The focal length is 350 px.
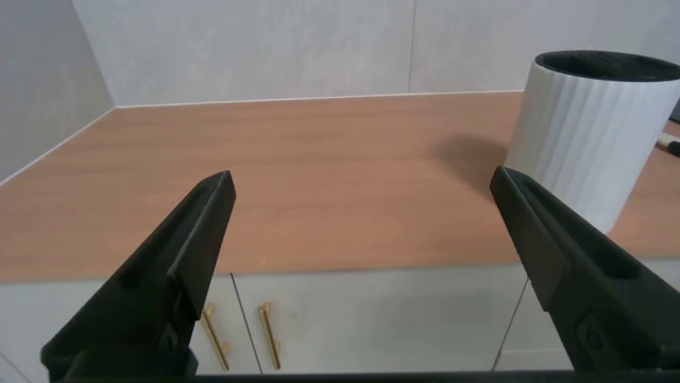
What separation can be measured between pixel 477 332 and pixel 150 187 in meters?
0.57

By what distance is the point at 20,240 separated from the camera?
0.46 meters

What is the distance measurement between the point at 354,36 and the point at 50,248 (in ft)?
2.35

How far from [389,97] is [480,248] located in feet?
1.87

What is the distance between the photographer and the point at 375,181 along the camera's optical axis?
0.55 meters

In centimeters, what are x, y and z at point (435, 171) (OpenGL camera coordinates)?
(15.7, 4.2, -57.0)

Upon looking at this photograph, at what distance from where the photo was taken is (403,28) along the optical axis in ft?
2.67

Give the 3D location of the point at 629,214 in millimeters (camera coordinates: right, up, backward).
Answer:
(398, -23, -470)

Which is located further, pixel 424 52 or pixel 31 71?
pixel 424 52

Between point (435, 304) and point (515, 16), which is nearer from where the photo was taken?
point (435, 304)

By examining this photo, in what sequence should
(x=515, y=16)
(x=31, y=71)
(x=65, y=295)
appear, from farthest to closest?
(x=515, y=16)
(x=31, y=71)
(x=65, y=295)

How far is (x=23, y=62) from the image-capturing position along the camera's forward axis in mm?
625

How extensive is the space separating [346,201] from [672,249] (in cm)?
41.1

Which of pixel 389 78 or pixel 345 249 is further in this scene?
pixel 389 78

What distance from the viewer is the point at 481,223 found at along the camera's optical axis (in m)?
0.46

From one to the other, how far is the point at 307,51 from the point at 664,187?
73.7 centimetres

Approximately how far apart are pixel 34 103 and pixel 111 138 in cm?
13.4

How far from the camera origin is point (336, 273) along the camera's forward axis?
43.6 centimetres

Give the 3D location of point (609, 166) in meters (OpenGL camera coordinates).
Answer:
(0.293, 0.034, -0.372)

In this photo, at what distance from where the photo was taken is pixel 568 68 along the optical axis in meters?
0.41

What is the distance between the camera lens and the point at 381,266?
1.368ft

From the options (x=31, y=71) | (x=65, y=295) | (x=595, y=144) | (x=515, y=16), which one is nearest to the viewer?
(x=595, y=144)

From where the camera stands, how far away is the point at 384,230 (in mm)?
453
